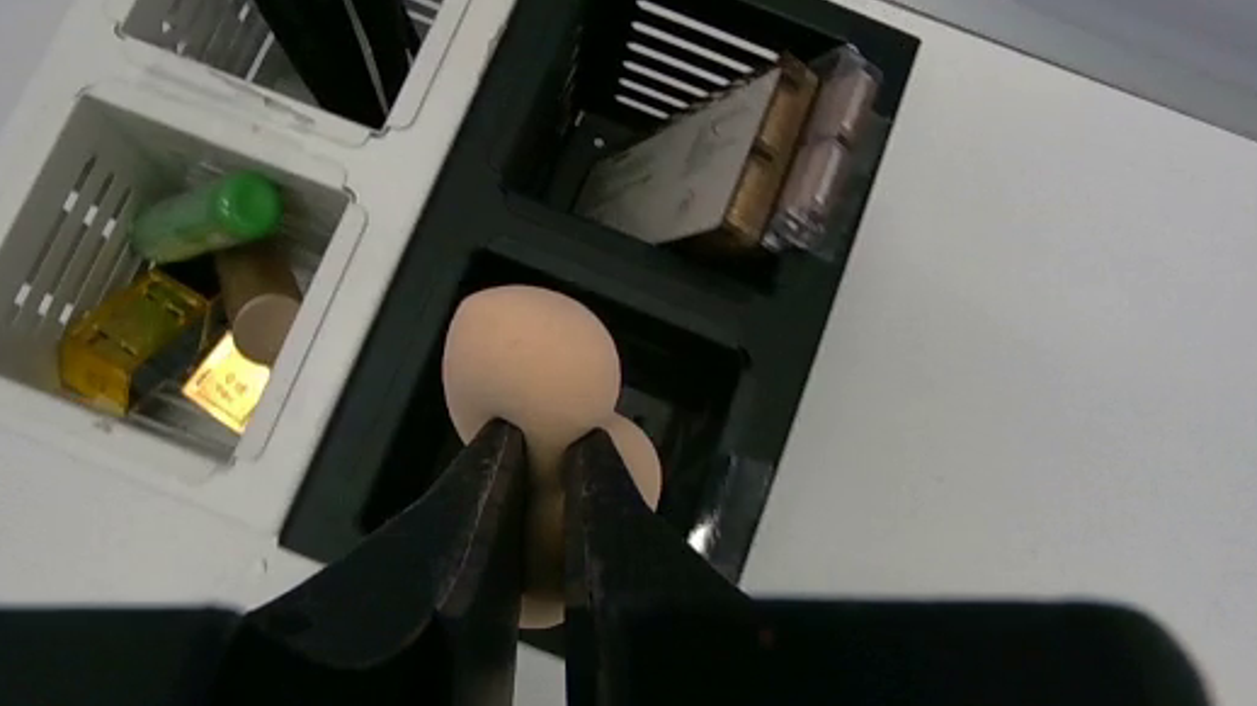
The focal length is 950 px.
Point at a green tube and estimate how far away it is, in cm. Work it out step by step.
Location: (212, 212)
Endpoints: (197, 188), (216, 251)
Apparent span = sqrt((216 - 197)^2 + (251 - 188)^2) = 66 px
Physical span: about 1.7 cm
Depth = focal length * physical span / apparent span = 950 * 1.7 / 66 = 24.5 cm
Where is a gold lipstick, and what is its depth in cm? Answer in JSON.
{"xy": [137, 338], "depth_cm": 27.9}
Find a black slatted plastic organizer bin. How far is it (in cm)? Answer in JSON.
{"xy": [394, 430], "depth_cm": 23.0}
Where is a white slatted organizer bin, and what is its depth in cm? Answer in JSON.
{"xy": [185, 117], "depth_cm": 24.0}
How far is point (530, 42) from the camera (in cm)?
25.2
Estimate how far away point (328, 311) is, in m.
0.234
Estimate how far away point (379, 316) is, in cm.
23.5
